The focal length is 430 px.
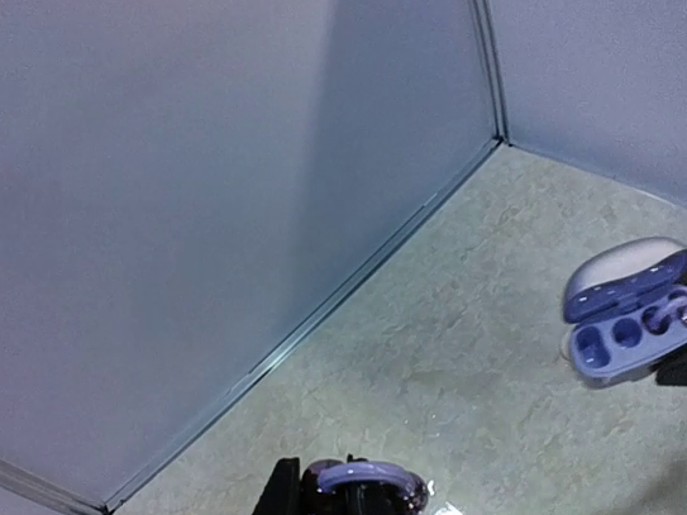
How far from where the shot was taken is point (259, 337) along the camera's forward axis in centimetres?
72.1

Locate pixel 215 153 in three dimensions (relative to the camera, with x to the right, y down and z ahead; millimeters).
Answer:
(-168, -137, 541)

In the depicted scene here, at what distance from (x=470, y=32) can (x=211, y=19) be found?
553 millimetres

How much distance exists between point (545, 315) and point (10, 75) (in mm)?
780

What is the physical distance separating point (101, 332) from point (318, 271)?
0.38 metres

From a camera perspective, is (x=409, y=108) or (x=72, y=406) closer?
(x=72, y=406)

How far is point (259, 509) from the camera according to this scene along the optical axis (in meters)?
0.07

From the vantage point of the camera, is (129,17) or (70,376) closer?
(129,17)

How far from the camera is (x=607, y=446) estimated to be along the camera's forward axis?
45.8 cm

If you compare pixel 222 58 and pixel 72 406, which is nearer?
pixel 222 58

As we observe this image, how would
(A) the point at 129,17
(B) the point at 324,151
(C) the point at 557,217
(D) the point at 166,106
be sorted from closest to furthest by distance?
1. (A) the point at 129,17
2. (D) the point at 166,106
3. (B) the point at 324,151
4. (C) the point at 557,217

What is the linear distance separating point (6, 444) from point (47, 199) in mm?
388

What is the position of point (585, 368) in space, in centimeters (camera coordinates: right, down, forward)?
(9.6, 4.4, 14.9)

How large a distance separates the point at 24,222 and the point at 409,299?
1.942 ft

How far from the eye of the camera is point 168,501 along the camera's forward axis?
0.59m

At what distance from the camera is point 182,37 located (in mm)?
445

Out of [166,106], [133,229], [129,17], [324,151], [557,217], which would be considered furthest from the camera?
[557,217]

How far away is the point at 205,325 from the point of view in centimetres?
63.7

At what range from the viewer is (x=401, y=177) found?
31.53 inches

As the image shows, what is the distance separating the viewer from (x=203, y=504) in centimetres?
57.9

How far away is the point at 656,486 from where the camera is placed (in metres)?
0.40

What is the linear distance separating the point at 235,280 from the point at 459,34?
63.1 centimetres

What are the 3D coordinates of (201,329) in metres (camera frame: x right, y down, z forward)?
(-0.218, 0.112, 0.636)
